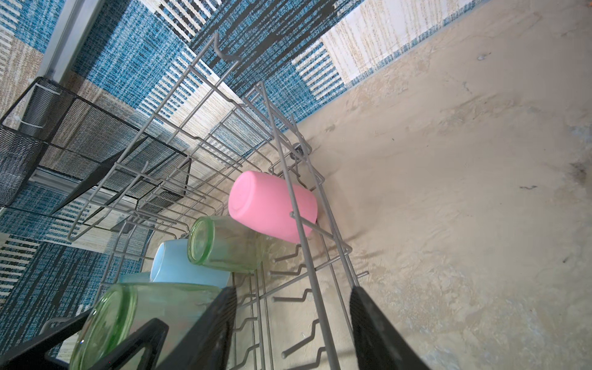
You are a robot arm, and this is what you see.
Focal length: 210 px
<question>What's the distance from the claw tips to the back pink cup at x=260, y=204 (cm)? Round it. Number only.</question>
<answer>15</answer>
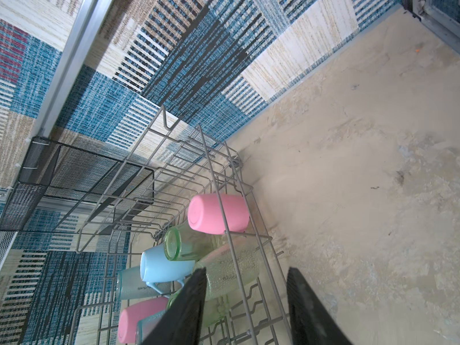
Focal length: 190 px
<question>What's the distance from the claw tips to the cup at x=206, y=220 (cm)? Round it. Number only.</question>
<answer>26</answer>
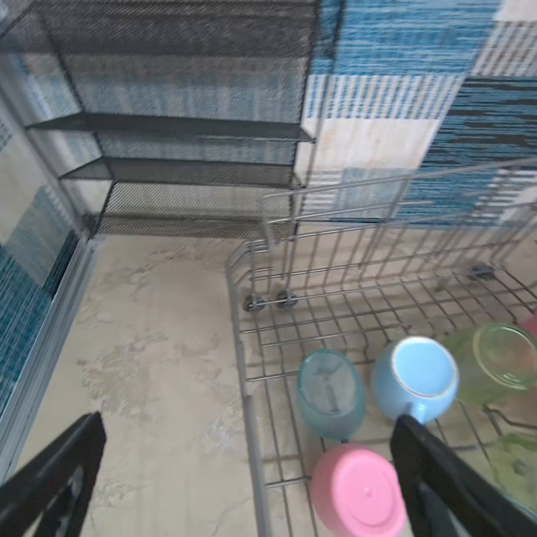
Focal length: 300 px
<question>What's the distance from the claw tips to the light-blue mug at x=415, y=373 (cm)? Round it. Number only.</question>
<answer>27</answer>
